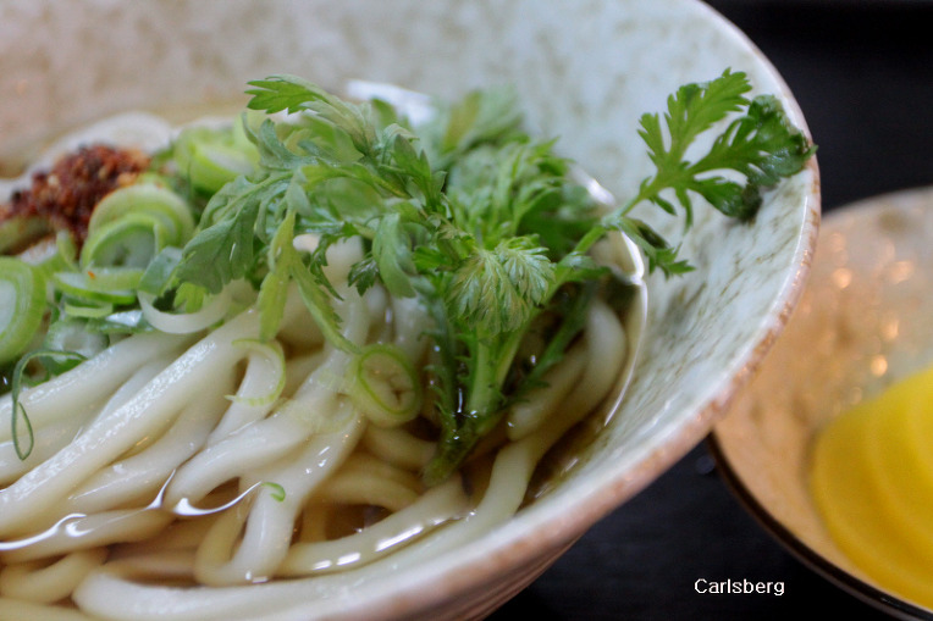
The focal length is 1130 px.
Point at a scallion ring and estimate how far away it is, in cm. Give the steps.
Location: (385, 384)
Endpoints: (366, 345), (402, 423)
Size in the image = √((402 − 366)² + (423 − 345)²) = 86 px
Physical size ≈ 1.7 cm
Depth = focal length × physical size / size in the image = 1130 × 1.7 / 86 = 22.3 cm
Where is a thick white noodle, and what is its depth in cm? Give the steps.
Location: (379, 534)
Endpoints: (281, 576), (467, 498)
Size in the image = √((467 − 281)² + (576 − 498)²) = 202 px
Physical size ≈ 3.9 cm
Depth = focal length × physical size / size in the image = 1130 × 3.9 / 202 = 21.8 cm
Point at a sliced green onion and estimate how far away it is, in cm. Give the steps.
Location: (20, 406)
Endpoints: (16, 455), (43, 349)
Size in the image = √((43 − 16)² + (455 − 349)²) = 109 px
Physical size ≈ 2.1 cm
Depth = focal length × physical size / size in the image = 1130 × 2.1 / 109 = 21.8 cm
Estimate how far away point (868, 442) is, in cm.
26.0
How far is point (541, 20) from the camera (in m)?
0.302
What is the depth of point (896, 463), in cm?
25.0
